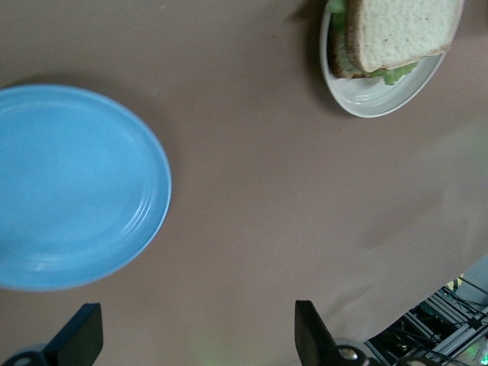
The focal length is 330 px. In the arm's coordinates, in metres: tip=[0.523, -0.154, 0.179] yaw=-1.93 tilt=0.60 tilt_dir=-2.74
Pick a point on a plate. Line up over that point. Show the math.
Plate: at (61, 181)
Spot straight below the gripper: (127, 166)
Offset right in the picture ≈ -0.059 m
Offset up in the picture ≈ -0.003 m
Picture right, in the arm's axes = (cos(yaw), sin(yaw)) = (cos(-1.93), sin(-1.93)) = (-0.352, -0.936)
Picture up, in the arm's axes = (-sin(yaw), cos(yaw)) = (0.936, -0.352)
Move = offset right · picture right + offset up · picture up = -0.059 · (-0.352, -0.936) + (-0.003) · (0.936, -0.352) = (0.018, 0.056) m
New position = tip + move = (0.523, -0.154) + (0.018, 0.056) = (0.541, -0.098) m
Length of the move = √(0.018² + 0.056²) = 0.059 m
Lined up to begin with (within 0.02 m)? 0.059 ≥ 0.02, so no
